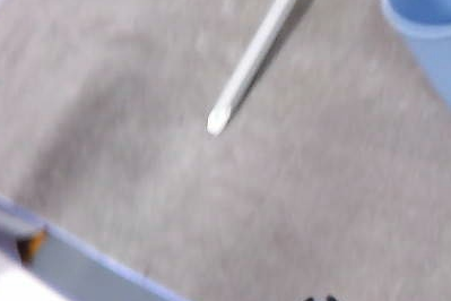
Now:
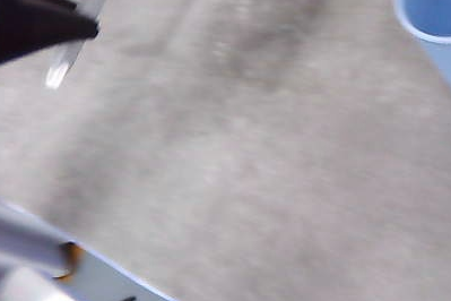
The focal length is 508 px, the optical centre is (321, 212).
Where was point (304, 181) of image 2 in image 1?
[282, 167]
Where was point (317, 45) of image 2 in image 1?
[300, 40]
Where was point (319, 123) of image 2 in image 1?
[299, 113]
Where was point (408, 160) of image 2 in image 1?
[384, 148]
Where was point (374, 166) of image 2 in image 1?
[351, 154]
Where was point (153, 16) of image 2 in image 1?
[137, 7]
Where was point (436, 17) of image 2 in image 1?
[418, 9]
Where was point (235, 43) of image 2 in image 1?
[219, 35]
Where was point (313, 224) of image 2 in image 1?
[289, 207]
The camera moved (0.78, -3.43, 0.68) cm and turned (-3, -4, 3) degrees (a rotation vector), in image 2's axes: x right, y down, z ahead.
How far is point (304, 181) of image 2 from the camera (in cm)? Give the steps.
In image 1: (282, 167)
Lens distortion: small
With the camera's turn undone = (282, 167) rotated by (3, 4, -3) degrees = (314, 141)
Disparity in y = 141 − 181 = -40 px
Pixels from centre = 141 − 212 = -71 px
Depth = (focal length × move down − pixels from centre × move ahead) ÷ disparity = (508 × (-3.43) − (-71) × 0.68) ÷ (-40) = (-1742.44 − (-48.28)) ÷ (-40) = -1694.16 ÷ (-40) = 42.4 cm
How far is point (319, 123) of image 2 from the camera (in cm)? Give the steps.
In image 1: (299, 113)
Lens distortion: small
With the camera's turn undone = (299, 113) rotated by (3, 4, -3) degrees = (329, 86)
Disparity in y = 86 − 123 = -37 px
Pixels from centre = 86 − 212 = -126 px
Depth = (focal length × move down − pixels from centre × move ahead) ÷ disparity = (508 × (-3.43) − (-126) × 0.68) ÷ (-37) = (-1742.44 − (-85.68)) ÷ (-37) = -1656.76 ÷ (-37) = 44.8 cm
